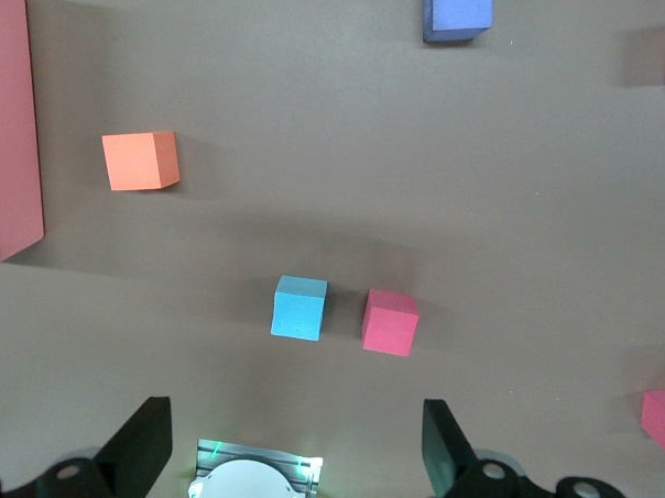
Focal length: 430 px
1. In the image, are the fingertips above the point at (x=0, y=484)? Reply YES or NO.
YES.
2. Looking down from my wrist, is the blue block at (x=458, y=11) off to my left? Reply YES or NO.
NO
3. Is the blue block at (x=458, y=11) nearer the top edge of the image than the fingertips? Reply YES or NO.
YES.
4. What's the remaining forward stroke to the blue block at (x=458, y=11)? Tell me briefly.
Around 282 millimetres to go.
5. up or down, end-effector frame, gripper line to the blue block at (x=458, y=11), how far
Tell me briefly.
Looks like 274 millimetres up.
